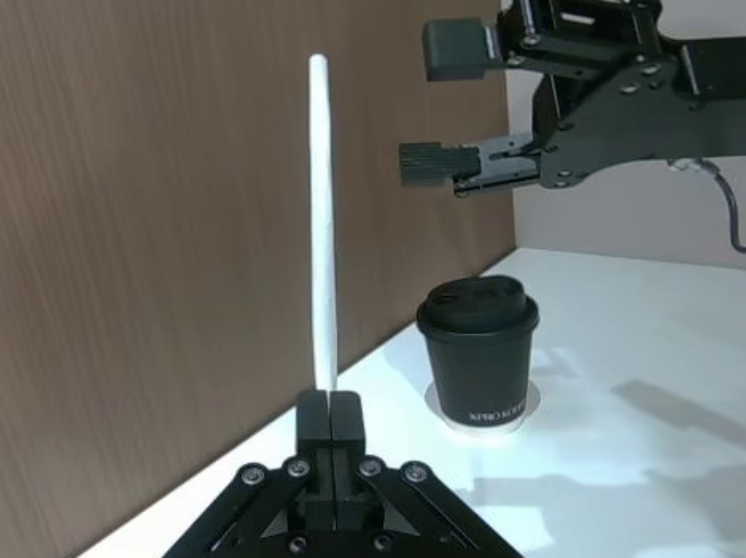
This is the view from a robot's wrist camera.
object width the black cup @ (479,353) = 7 cm.
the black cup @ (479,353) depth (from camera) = 43 cm.
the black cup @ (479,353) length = 11 cm.
